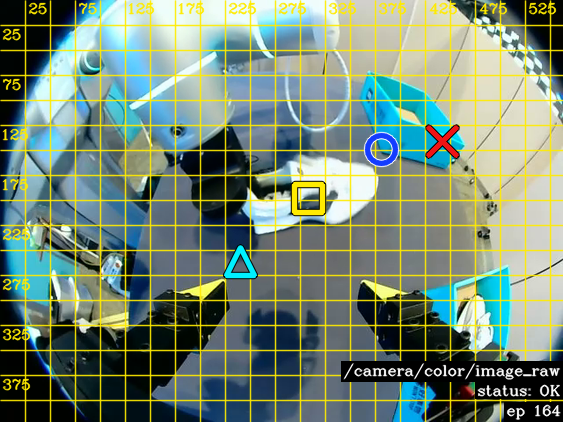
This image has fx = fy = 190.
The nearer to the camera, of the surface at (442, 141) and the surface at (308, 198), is the surface at (308, 198).
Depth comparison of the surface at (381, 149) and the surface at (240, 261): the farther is the surface at (381, 149).
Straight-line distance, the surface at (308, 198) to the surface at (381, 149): 35 cm.
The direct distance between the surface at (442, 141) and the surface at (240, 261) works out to 65 cm.
